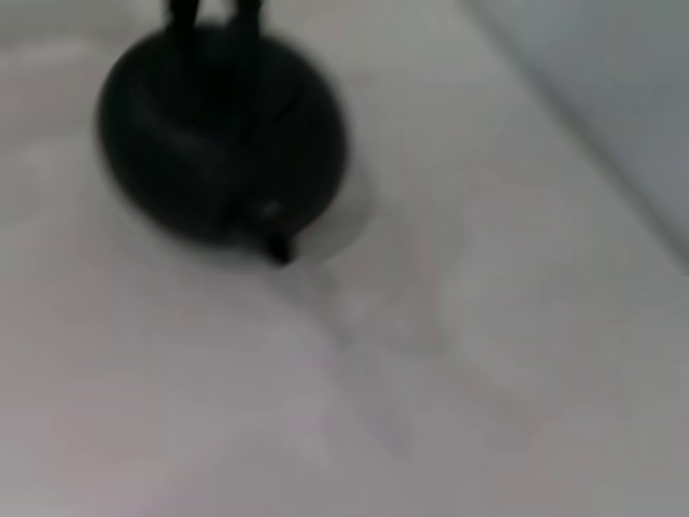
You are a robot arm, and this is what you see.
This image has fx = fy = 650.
- Give a pixel on the teapot, and its distance along the optical axis in centimetres.
- (221, 134), 28.1 centimetres
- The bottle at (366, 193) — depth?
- bottle not visible
- What's the depth of the surface at (52, 158) in this frame?
- approximately 35.1 centimetres
- How far off is the surface at (567, 304) from the surface at (548, 449)?
- approximately 8.1 centimetres
